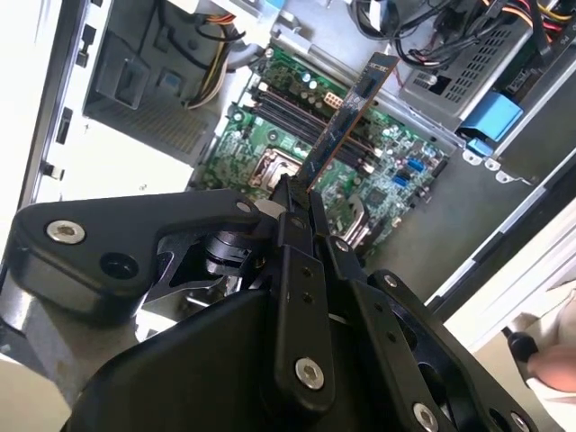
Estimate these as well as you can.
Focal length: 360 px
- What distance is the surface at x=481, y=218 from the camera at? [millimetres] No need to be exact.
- 326 mm.
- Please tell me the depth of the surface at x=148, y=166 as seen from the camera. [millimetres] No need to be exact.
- 259 mm.
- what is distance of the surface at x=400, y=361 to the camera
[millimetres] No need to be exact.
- 75 mm.
